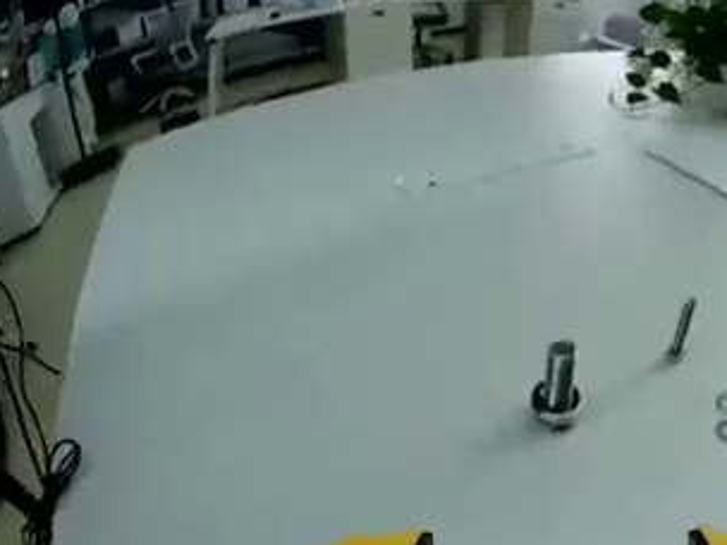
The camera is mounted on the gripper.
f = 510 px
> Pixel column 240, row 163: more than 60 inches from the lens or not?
No.
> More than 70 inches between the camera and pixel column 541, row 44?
Yes.
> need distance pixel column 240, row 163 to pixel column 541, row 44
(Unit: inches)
Straight line: 119.2 inches.
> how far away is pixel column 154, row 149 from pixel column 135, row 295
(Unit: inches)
About 21.5 inches.
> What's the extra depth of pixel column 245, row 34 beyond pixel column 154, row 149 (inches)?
My estimate is 154.9 inches.
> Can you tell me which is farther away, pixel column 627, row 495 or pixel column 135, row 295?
Pixel column 135, row 295 sits farther back.
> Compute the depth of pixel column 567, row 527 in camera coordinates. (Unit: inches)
The camera is 10.4 inches from pixel column 567, row 527.
